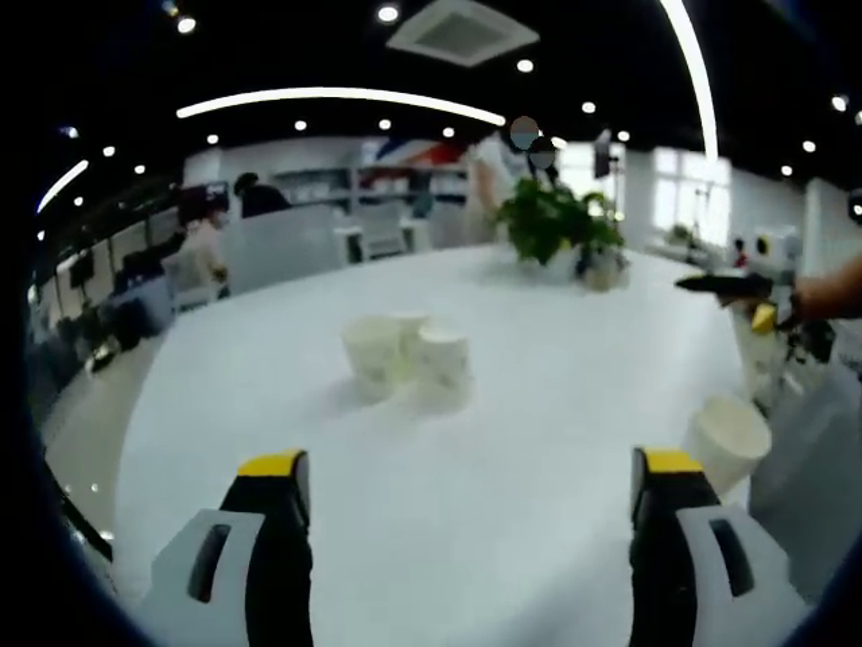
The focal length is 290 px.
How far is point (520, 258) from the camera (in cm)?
93.8
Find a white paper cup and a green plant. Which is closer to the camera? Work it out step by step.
White paper cup: at (372, 337), depth ≈ 30.0 cm
Green plant: at (546, 221), depth ≈ 67.9 cm
Comparison: 30.0 < 67.9
Closer to the camera: white paper cup
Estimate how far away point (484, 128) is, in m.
5.457
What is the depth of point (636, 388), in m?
0.331
